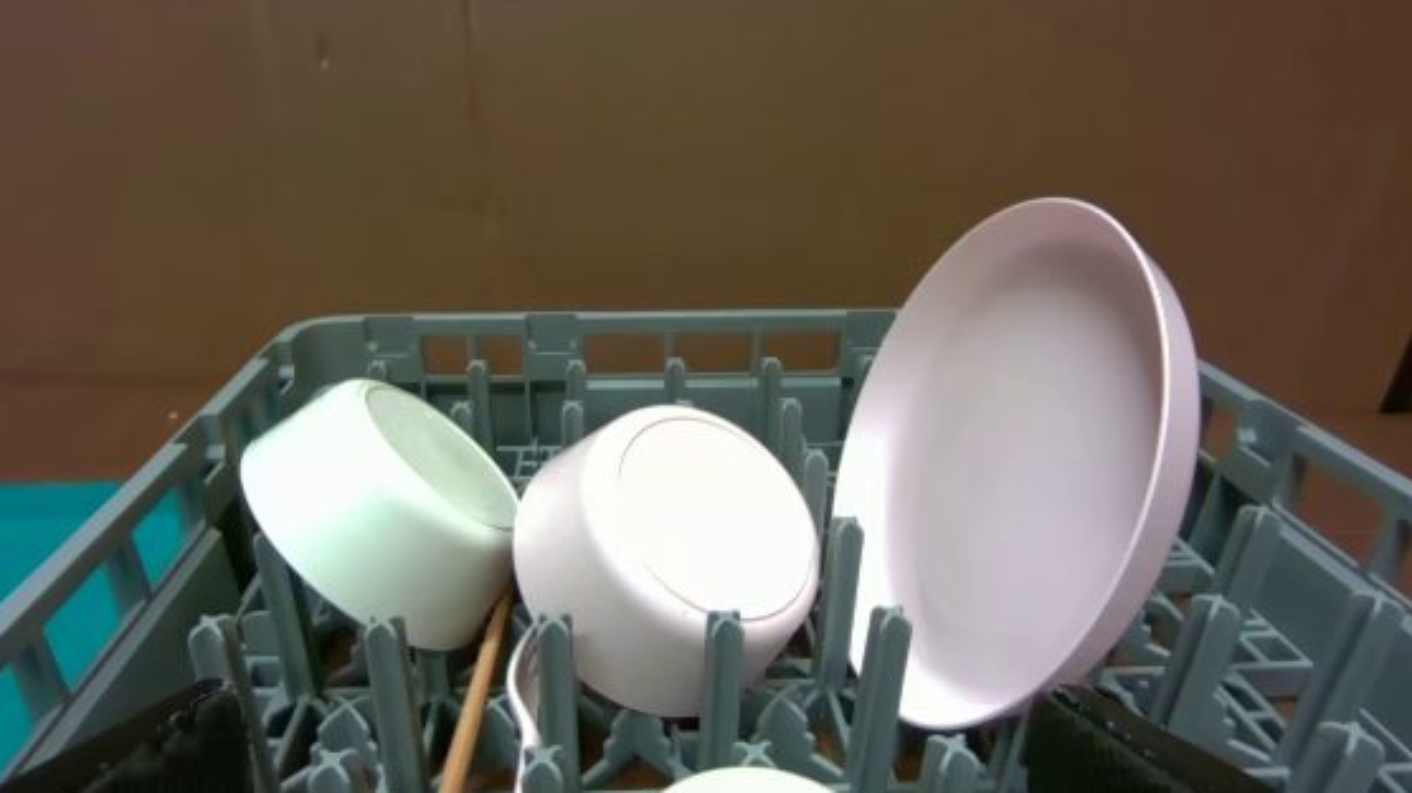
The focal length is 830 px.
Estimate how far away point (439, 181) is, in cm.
57.5
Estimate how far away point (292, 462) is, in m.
0.295
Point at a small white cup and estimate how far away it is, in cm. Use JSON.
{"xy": [376, 490], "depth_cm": 28.5}
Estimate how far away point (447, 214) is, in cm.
58.5
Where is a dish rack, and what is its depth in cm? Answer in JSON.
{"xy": [1283, 657], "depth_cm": 34.0}
